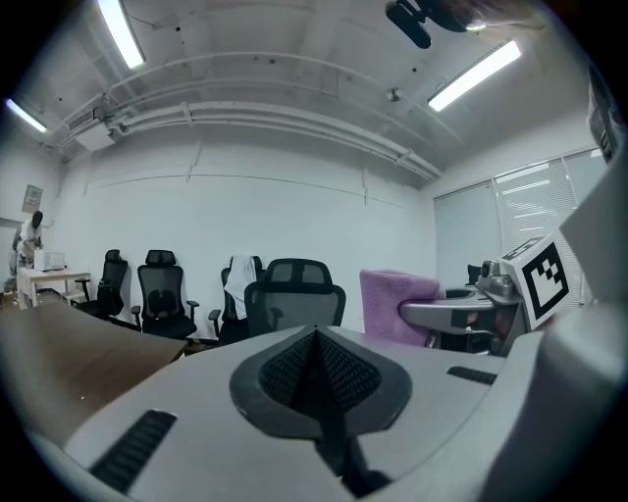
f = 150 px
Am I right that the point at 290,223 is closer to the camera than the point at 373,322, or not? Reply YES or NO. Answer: NO
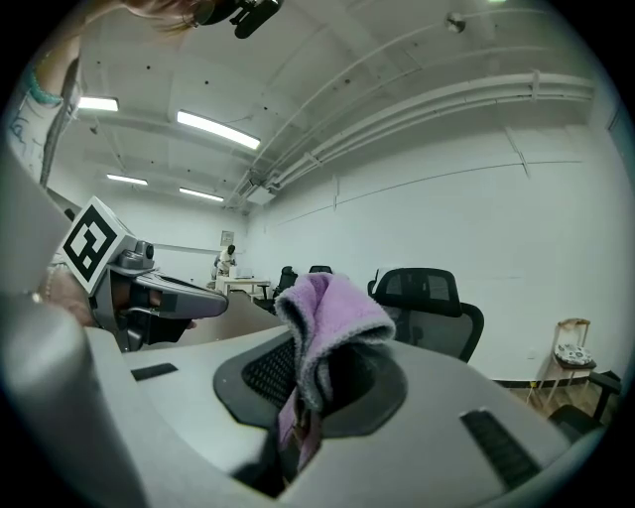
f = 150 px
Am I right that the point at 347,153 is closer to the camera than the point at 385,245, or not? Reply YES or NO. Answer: NO
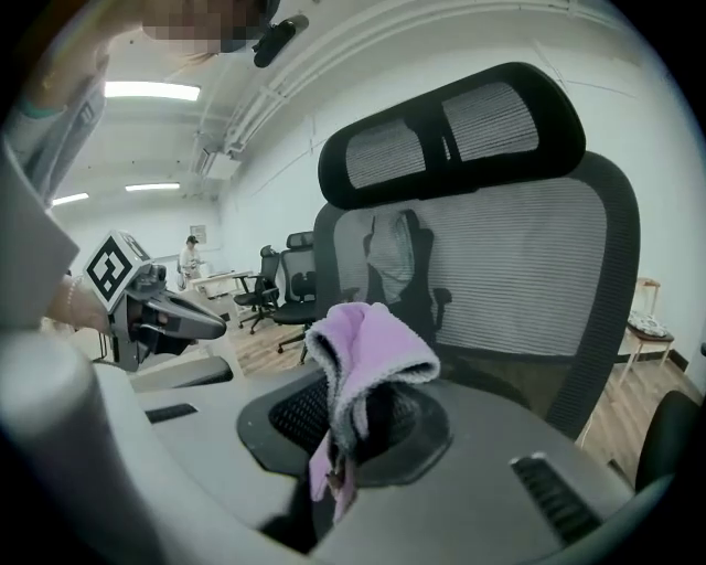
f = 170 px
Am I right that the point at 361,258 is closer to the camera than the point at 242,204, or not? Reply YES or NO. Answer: YES
